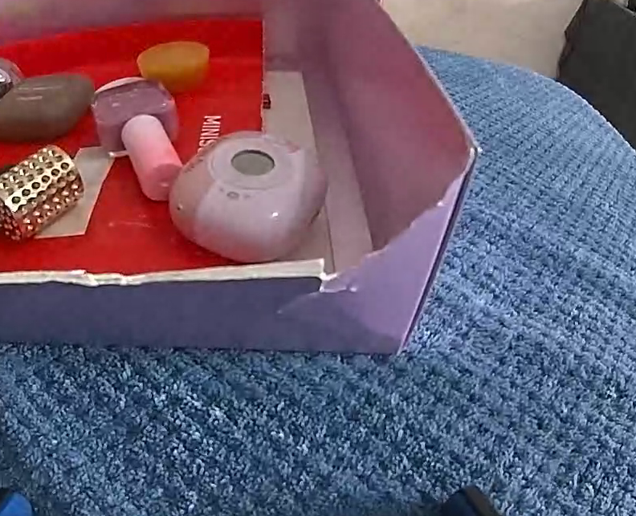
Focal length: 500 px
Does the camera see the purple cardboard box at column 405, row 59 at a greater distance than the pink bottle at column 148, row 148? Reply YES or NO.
NO.

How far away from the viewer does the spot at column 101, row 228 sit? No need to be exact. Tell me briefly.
About 161 mm.

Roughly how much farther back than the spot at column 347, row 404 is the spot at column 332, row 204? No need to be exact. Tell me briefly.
Close to 62 mm.

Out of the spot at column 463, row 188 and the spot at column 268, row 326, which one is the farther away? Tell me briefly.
It would be the spot at column 268, row 326.

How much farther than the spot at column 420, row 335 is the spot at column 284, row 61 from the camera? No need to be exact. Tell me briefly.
The spot at column 284, row 61 is 136 mm farther back.

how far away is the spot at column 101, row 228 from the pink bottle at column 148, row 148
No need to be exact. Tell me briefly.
35 mm or so.

